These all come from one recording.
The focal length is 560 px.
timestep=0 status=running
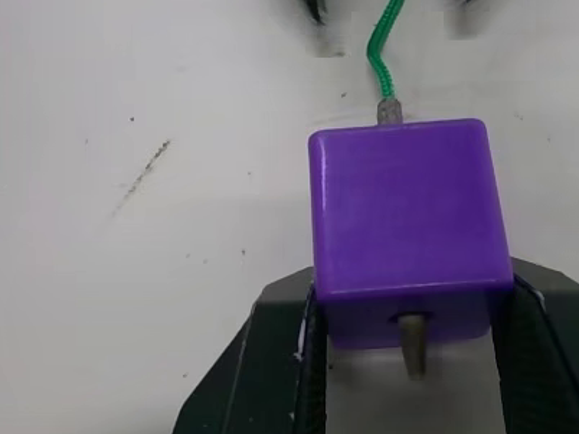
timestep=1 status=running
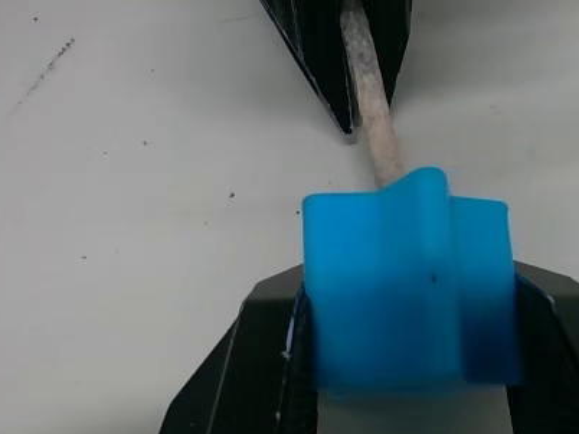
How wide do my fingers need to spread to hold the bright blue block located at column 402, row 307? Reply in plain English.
I'd put it at 30 millimetres.

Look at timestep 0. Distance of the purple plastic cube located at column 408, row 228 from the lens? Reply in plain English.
About 82 millimetres.

